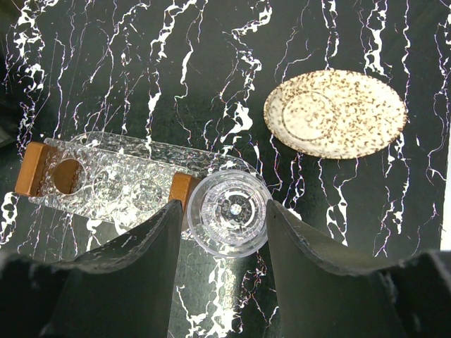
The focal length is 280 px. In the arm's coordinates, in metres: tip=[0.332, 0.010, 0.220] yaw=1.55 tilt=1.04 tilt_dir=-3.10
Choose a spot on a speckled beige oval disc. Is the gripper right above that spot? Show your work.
Speckled beige oval disc: pixel (329, 114)
Where the gripper would land: (242, 213)
Error right in the picture ≈ 0.112 m
Error up in the picture ≈ 0.124 m
Picture right, in the arm's axes = (cos(yaw), sin(yaw)) = (cos(1.55), sin(1.55)) = (0.021, 1.000)
Picture up, in the arm's axes = (-sin(yaw), cos(yaw)) = (-1.000, 0.021)
Move = error right * picture right + error up * picture up = 0.112 * (0.021, 1.000) + 0.124 * (-1.000, 0.021) = (-0.122, 0.115) m
Target = tip + move = (0.332, 0.010) + (-0.122, 0.115) = (0.210, 0.125) m
Length of the move = sqrt((-0.122)^2 + 0.115^2) = 0.168 m
Lined up (within 0.02 m)? 0.168 >= 0.02, so no
